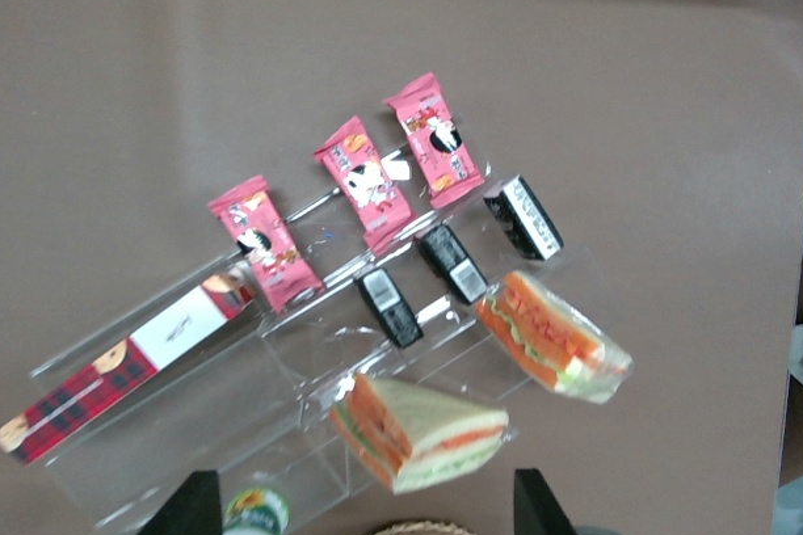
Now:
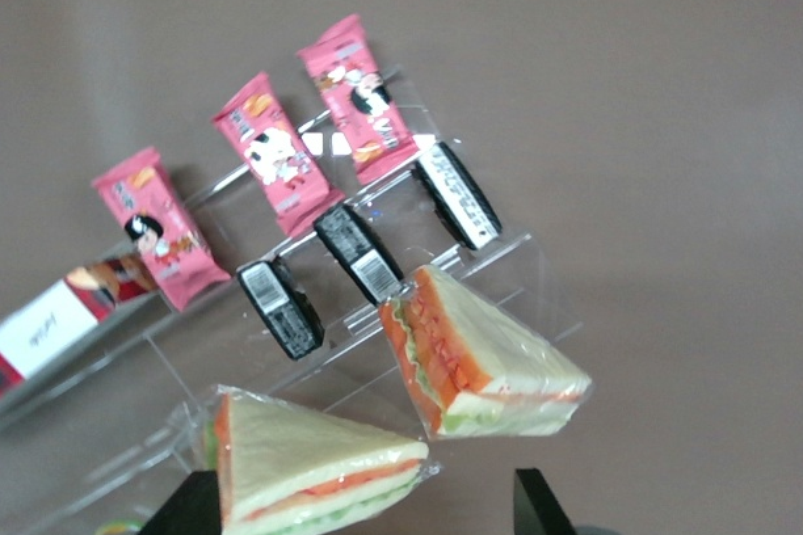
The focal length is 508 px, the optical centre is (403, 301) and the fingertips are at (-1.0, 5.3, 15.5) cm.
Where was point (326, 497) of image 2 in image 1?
[452, 450]
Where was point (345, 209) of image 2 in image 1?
[446, 227]
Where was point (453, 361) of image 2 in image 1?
[560, 337]
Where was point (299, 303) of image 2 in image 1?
[406, 302]
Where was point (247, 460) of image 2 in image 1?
[406, 417]
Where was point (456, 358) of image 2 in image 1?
[563, 335]
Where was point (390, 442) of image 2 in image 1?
[486, 410]
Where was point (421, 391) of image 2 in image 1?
[533, 361]
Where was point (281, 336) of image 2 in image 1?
[392, 329]
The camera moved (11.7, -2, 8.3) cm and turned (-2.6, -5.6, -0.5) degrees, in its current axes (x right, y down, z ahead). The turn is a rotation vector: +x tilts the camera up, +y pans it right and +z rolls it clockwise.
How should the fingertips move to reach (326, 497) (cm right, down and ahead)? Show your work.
In image 1: (452, 450)
Lens distortion: small
Corrected for the turn = (452, 450) rotated by (2.6, 5.6, 0.5) degrees = (501, 428)
Disparity in x = 501 - 326 = 175 px
Pixels from centre = 501 - 403 = 98 px
Depth = (focal length * move right - pixels from centre * move ahead) / disparity = (508 * 11.7 - 98 * 8.3) / 175 = (5943.6 - 813.4) / 175 = 5130.2 / 175 = 29.3 cm
Right of the camera = (x - centre x) * depth / focal length = (326 - 403) * 29.3 / 508 = -4.4 cm
Down from the camera = (y - centre y) * depth / focal length = (497 - 301) * 29.3 / 508 = 11.3 cm
From the fingertips = (right, down, depth) - fingertips = (-4.4, 11.3, 29.3) - (-1.0, 5.3, 15.5) = (-3.4, 6.0, 13.8) cm
Would closing now pinch that exact spot? no
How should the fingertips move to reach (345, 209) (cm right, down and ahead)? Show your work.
In image 1: (446, 227)
Lens distortion: small
Corrected for the turn = (446, 227) rotated by (2.6, 5.6, 0.5) degrees = (498, 203)
Disparity in x = 498 - 345 = 153 px
Pixels from centre = 498 - 403 = 95 px
Depth = (focal length * move right - pixels from centre * move ahead) / disparity = (508 * 11.7 - 95 * 8.3) / 153 = (5943.6 - 788.5) / 153 = 5155.1 / 153 = 33.7 cm
Right of the camera = (x - centre x) * depth / focal length = (345 - 403) * 33.7 / 508 = -3.8 cm
Down from the camera = (y - centre y) * depth / focal length = (209 - 301) * 33.7 / 508 = -6.1 cm
From the fingertips = (right, down, depth) - fingertips = (-3.8, -6.1, 33.7) - (-1.0, 5.3, 15.5) = (-2.8, -11.4, 18.2) cm
Would closing now pinch that exact spot? no
